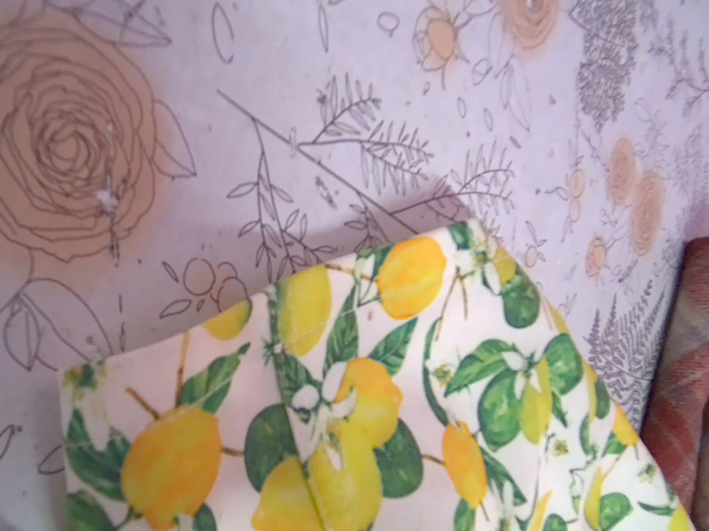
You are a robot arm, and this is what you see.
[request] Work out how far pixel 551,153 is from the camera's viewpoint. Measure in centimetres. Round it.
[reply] 22 centimetres.
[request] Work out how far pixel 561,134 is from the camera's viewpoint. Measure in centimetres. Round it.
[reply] 22 centimetres.
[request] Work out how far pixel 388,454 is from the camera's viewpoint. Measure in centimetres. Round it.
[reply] 13 centimetres.
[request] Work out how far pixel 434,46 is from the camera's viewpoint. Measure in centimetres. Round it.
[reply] 16 centimetres.
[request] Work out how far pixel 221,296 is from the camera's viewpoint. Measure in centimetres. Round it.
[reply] 11 centimetres.
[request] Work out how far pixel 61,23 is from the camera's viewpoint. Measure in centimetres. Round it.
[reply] 8 centimetres.
